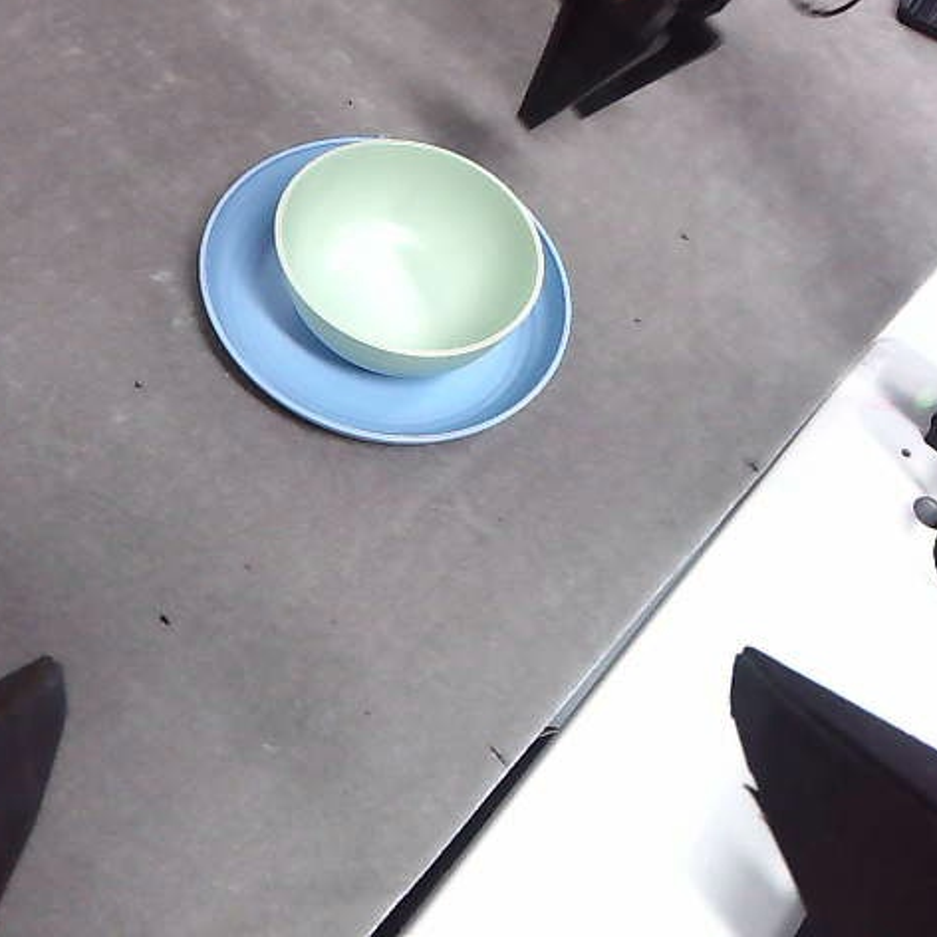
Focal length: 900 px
Q: Along the gripper's pointing direction, how far is the fingertip plane from the plate at (x=249, y=282)?
A) 185 millimetres
B) 372 millimetres
C) 748 millimetres
A: B)
Q: Along the gripper's forward direction, how far do the fingertips have left to the bowl at (x=407, y=253)?
A) 1820 millimetres
B) 3865 millimetres
C) 403 millimetres
D) 857 millimetres
A: C)
Q: Tell me which way, left or right, the TCP should go for the plate at (x=249, y=282).
A) left
B) right
A: A)
